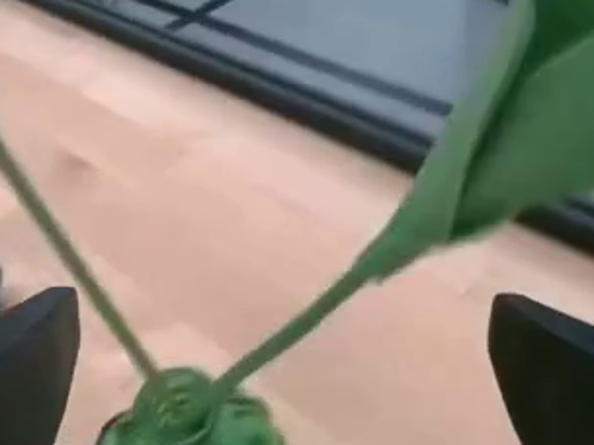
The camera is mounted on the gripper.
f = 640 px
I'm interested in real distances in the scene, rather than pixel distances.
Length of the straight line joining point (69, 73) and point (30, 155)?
105mm.
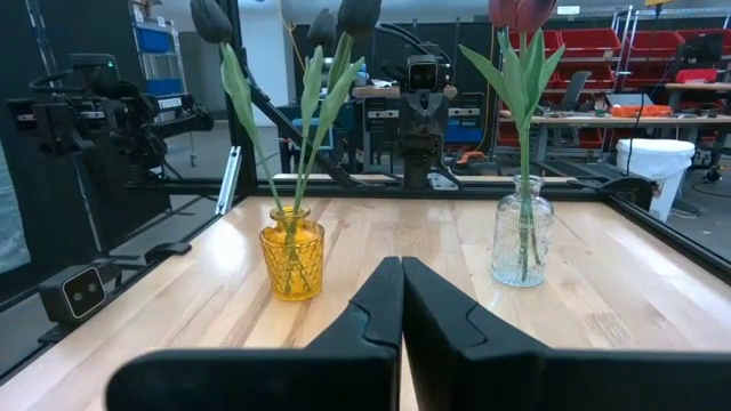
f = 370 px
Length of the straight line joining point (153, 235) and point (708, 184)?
4906mm.
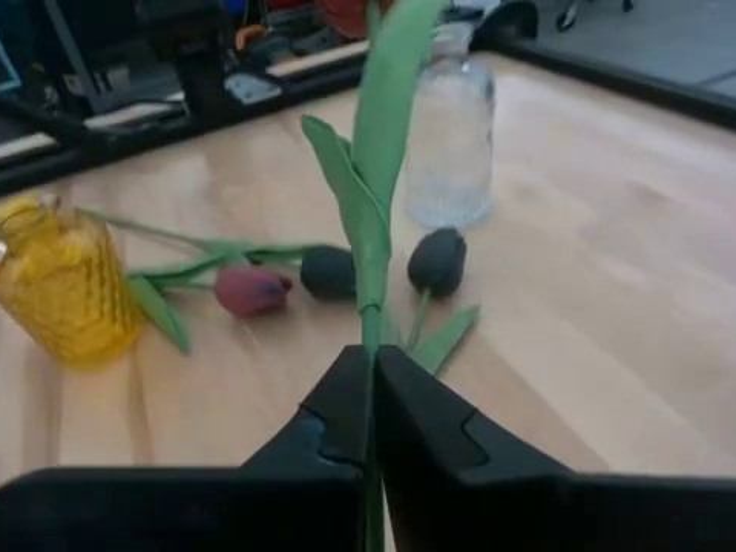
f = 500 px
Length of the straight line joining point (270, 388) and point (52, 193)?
386mm.
